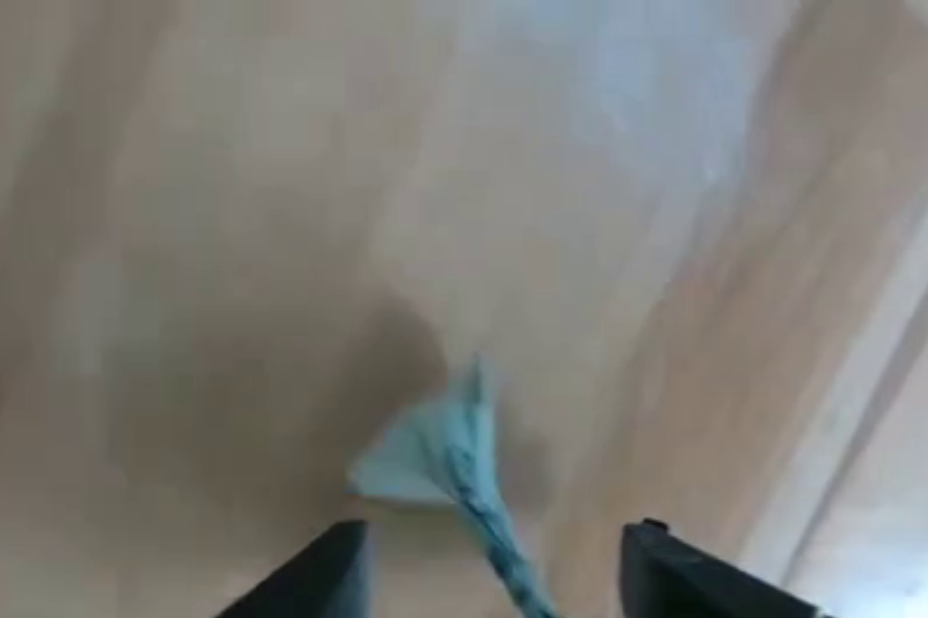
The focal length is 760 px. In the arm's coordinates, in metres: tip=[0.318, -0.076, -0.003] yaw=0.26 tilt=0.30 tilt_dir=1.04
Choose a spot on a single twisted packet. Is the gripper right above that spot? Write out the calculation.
Single twisted packet: at (476, 525)
Going straight down, the gripper lands at: (487, 536)
Offset right in the picture ~ -0.002 m
Offset up in the picture ~ 0.001 m
Picture right, in the arm's axes = (cos(yaw), sin(yaw)) = (cos(0.26), sin(0.26)) = (0.966, 0.257)
Picture up, in the arm's axes = (-sin(yaw), cos(yaw)) = (-0.257, 0.966)
Move = offset right * picture right + offset up * picture up = -0.002 * (0.966, 0.257) + 0.001 * (-0.257, 0.966) = (-0.002, 0.000) m
Goal = tip + move = (0.318, -0.076) + (-0.002, 0.000) = (0.316, -0.076) m
Length of the move = sqrt((-0.002)**2 + 0.000**2) = 0.002 m
Lined up (within 0.02 m)? 0.002 < 0.02, so yes
